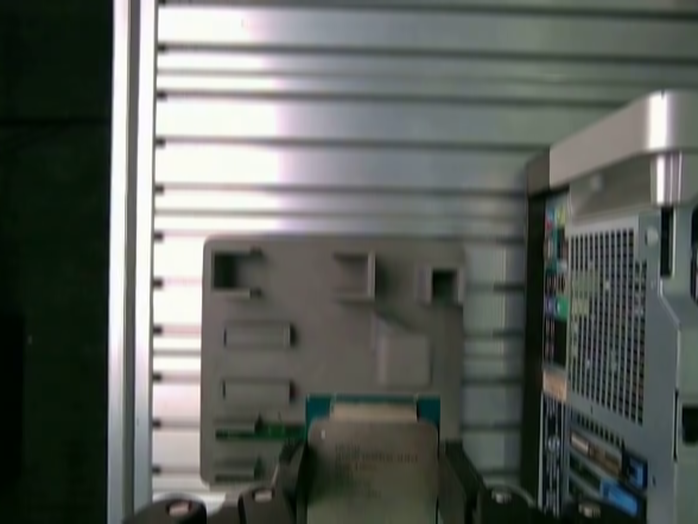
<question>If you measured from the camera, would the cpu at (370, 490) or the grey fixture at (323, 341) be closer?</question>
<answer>cpu</answer>
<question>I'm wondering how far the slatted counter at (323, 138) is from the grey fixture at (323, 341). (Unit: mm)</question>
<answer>169</answer>
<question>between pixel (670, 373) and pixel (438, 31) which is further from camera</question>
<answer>pixel (438, 31)</answer>
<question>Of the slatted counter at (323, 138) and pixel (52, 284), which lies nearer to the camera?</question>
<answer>slatted counter at (323, 138)</answer>
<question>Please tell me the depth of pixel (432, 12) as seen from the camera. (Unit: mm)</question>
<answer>401</answer>
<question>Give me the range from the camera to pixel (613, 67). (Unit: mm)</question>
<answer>406</answer>
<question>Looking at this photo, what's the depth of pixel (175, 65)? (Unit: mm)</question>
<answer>396</answer>
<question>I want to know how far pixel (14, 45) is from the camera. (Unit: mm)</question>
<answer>1191</answer>
